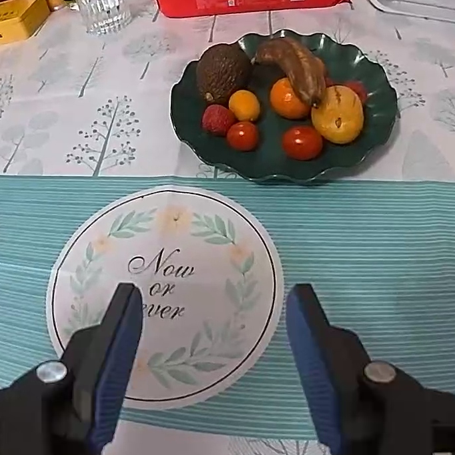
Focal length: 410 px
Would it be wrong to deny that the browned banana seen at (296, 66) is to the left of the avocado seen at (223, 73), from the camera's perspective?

no

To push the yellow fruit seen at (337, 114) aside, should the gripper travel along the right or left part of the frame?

right

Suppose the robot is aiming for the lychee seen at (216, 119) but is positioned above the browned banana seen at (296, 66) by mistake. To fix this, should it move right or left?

left

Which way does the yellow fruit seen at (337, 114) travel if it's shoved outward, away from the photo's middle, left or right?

right

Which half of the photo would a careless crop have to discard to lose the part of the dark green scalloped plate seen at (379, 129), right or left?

right

